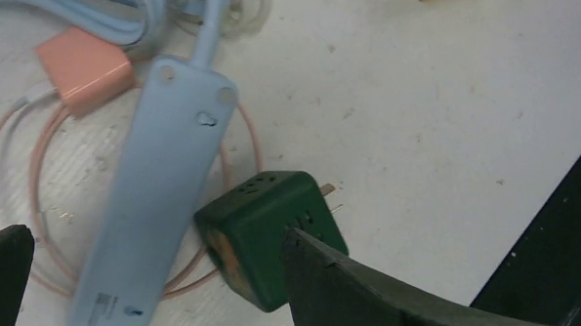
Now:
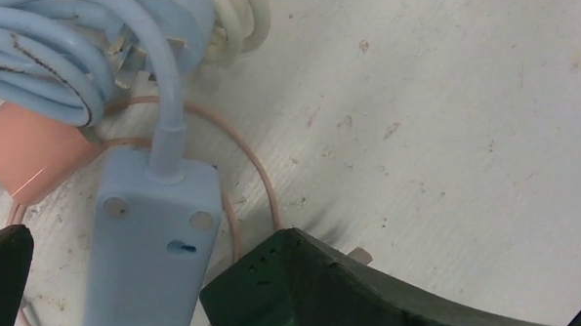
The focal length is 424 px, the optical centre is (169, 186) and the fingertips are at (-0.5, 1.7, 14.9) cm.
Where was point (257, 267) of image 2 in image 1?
[245, 189]
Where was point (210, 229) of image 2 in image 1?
[230, 104]
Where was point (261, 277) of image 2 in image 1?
[248, 190]
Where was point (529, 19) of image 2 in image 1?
[442, 51]
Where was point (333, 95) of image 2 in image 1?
[308, 79]
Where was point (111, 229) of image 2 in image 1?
[157, 93]
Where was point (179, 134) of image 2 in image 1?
[214, 45]
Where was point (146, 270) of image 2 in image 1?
[176, 136]
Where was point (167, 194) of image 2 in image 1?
[203, 73]
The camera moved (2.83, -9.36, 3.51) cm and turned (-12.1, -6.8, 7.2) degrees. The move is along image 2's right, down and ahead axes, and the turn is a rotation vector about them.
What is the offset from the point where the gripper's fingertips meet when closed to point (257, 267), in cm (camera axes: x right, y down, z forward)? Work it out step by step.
Same point in image 1: (245, 189)
Lens distortion: small
With the camera's turn undone = (245, 189) rotated by (12.1, 6.8, -7.2) degrees = (295, 84)
Disparity in y = 84 - 267 = -183 px
Pixels from centre = 84 - 186 = -102 px
Depth = (focal length * move down - pixels from centre * move ahead) / disparity = (424 * (-9.36) - (-102) * 3.51) / (-183) = (-3968.64 - (-358.02)) / (-183) = -3610.62 / (-183) = 19.7 cm
Right of the camera = (x - centre x) * depth / focal length = (257 - 169) * 19.7 / 424 = 4.1 cm
Down from the camera = (y - centre y) * depth / focal length = (267 - 186) * 19.7 / 424 = 3.8 cm
From the fingertips = (right, down, depth) - fingertips = (4.1, 3.8, 19.7) - (-0.5, 1.7, 14.9) = (4.6, 2.1, 4.8) cm
If I closed now, would that point be between the fingertips? no
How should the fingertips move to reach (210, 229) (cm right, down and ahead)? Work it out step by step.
Same point in image 1: (230, 104)
Lens distortion: small
With the camera's turn undone = (230, 104) rotated by (12.1, 6.8, -7.2) degrees = (271, -9)
Disparity in y = -9 - 229 = -238 px
Pixels from centre = -9 - 186 = -195 px
Depth = (focal length * move down - pixels from centre * move ahead) / disparity = (424 * (-9.36) - (-195) * 3.51) / (-238) = (-3968.64 - (-684.45)) / (-238) = -3284.19 / (-238) = 13.8 cm
Right of the camera = (x - centre x) * depth / focal length = (210 - 169) * 13.8 / 424 = 1.3 cm
Down from the camera = (y - centre y) * depth / focal length = (229 - 186) * 13.8 / 424 = 1.4 cm
From the fingertips = (right, down, depth) - fingertips = (1.3, 1.4, 13.8) - (-0.5, 1.7, 14.9) = (1.8, -0.3, -1.1) cm
If I closed now, would that point be between the fingertips? maybe
